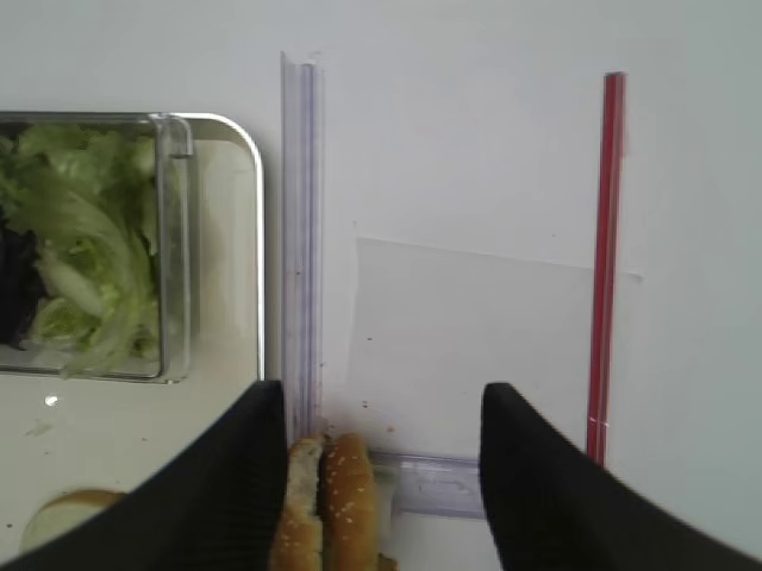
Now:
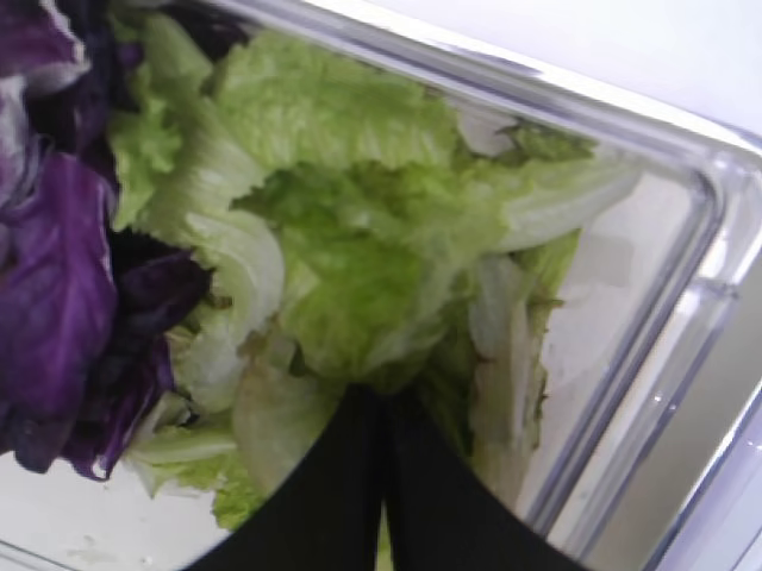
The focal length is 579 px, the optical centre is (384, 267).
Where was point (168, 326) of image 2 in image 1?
[32, 258]
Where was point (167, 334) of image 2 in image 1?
[34, 265]
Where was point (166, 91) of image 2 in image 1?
[3, 155]
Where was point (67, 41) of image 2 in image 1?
out of view
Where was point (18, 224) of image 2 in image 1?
out of view
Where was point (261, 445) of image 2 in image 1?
[66, 279]
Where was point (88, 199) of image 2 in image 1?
out of view
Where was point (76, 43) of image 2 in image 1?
out of view
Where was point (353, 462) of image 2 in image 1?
on the gripper
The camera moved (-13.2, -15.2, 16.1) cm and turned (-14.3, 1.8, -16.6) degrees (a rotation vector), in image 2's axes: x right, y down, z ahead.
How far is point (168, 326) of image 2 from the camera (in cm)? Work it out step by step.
In image 1: (32, 258)
Lens distortion: small
Without the rotation = (32, 258) rotated by (14.3, -1.8, 16.6) degrees = (25, -3)
Parallax in y = -3 − 326 = -329 px
Pixels from centre = -3 − 267 = -270 px
Depth = (focal length × move down − pixels from centre × move ahead) ÷ parallax = (579 × (-15.2) − (-270) × 16.1) ÷ (-329) = (-8800.8 − (-4347)) ÷ (-329) = -4453.8 ÷ (-329) = 13.5 cm
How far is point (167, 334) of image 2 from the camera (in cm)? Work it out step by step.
In image 1: (34, 265)
Lens distortion: small
Without the rotation = (34, 265) rotated by (14.3, -1.8, 16.6) degrees = (26, 5)
Parallax in y = 5 − 334 = -329 px
Pixels from centre = 5 − 267 = -262 px
Depth = (focal length × move down − pixels from centre × move ahead) ÷ parallax = (579 × (-15.2) − (-262) × 16.1) ÷ (-329) = (-8800.8 − (-4218.2)) ÷ (-329) = -4582.6 ÷ (-329) = 13.9 cm
